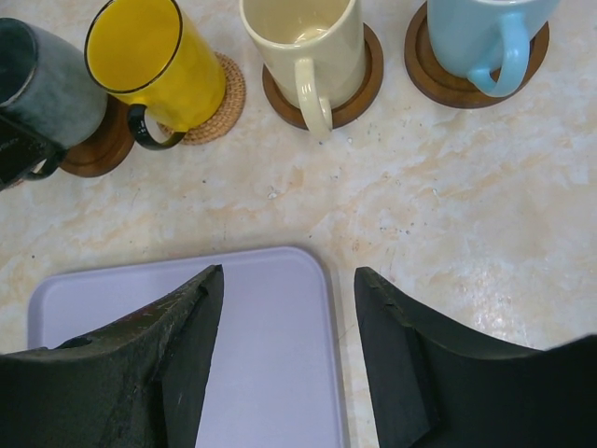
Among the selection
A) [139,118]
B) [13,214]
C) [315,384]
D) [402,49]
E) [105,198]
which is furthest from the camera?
[13,214]

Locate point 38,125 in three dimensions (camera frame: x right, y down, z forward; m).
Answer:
(-0.215, -0.084, 0.300)

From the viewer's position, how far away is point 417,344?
0.262 feet

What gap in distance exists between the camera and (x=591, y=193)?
0.884ft

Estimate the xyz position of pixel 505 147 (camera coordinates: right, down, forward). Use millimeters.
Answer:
(165, -64, 289)

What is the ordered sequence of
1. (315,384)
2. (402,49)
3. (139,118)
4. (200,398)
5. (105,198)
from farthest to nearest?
(105,198)
(402,49)
(315,384)
(139,118)
(200,398)

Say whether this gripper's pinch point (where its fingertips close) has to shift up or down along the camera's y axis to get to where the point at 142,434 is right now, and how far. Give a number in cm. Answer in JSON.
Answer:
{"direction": "down", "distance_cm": 2.1}

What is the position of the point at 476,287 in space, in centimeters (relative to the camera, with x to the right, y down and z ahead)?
(13.7, 4.6, 28.0)

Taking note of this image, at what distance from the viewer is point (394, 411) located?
9.6cm

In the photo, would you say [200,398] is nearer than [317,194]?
Yes

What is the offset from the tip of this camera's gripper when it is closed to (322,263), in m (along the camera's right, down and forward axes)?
(0.024, 0.011, 0.163)

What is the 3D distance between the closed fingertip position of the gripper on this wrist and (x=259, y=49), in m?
0.17

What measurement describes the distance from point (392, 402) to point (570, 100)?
300 mm

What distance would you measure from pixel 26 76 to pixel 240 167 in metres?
0.19

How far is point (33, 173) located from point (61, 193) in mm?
67

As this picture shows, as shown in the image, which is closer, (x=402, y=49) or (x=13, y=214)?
(x=402, y=49)

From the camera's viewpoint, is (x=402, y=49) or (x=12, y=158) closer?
(x=12, y=158)

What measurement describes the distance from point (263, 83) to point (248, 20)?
0.09 m

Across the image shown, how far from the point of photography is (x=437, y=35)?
26.1 centimetres

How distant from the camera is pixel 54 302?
0.37m

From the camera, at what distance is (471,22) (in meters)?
0.22

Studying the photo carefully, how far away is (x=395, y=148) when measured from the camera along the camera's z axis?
1.017ft

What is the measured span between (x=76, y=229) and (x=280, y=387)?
0.26 m

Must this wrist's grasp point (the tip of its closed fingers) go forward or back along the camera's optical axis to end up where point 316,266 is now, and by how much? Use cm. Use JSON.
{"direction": "forward", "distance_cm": 15.6}

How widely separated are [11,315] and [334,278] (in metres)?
0.35

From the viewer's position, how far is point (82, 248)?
373mm

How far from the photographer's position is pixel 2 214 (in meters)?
0.41
